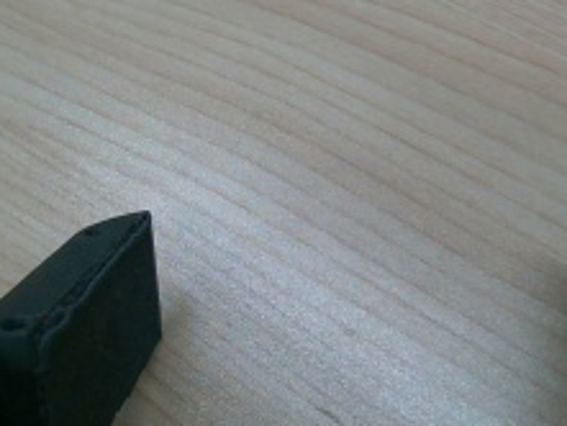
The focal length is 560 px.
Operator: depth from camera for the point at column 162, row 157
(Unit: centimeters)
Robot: 12.2 centimetres.
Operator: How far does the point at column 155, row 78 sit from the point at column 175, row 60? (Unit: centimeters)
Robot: 0.7 centimetres.
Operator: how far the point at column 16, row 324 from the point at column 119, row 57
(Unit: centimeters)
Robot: 8.9 centimetres.
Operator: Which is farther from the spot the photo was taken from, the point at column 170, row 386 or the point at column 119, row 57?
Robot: The point at column 119, row 57.
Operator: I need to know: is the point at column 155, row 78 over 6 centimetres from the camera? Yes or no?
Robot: Yes.
